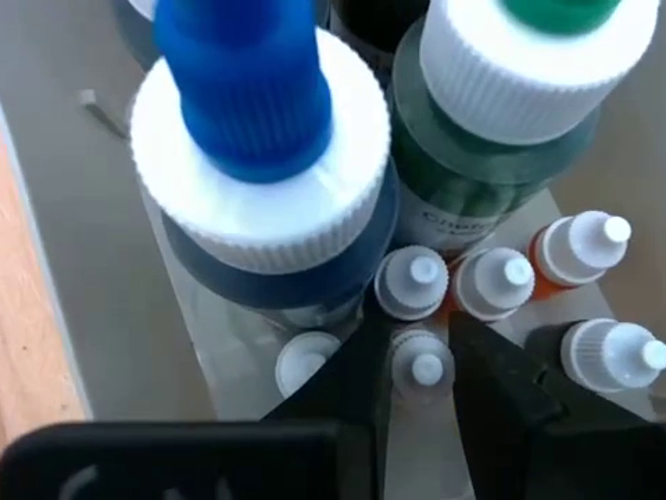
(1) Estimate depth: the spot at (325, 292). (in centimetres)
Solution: Somewhere near 6.8 centimetres.
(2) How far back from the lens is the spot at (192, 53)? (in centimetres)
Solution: About 3.8 centimetres.
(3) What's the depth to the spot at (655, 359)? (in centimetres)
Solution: 9.1 centimetres from the camera.
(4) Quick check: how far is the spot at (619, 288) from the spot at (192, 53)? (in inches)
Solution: Around 5.3 inches, point to point.
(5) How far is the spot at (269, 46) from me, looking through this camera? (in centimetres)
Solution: 3.8 centimetres.
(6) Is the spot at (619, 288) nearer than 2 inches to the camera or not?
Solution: No.
